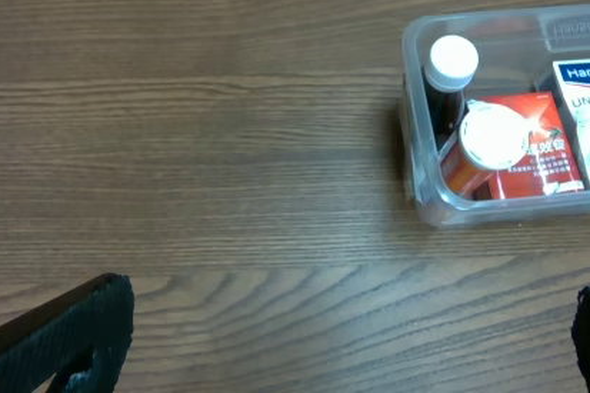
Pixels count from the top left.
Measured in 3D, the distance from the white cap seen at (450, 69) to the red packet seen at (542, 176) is twelve centimetres.
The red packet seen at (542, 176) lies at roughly thirty-three centimetres from the camera.
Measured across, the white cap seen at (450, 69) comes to three centimetres.
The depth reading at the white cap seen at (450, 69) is twenty-seven centimetres.
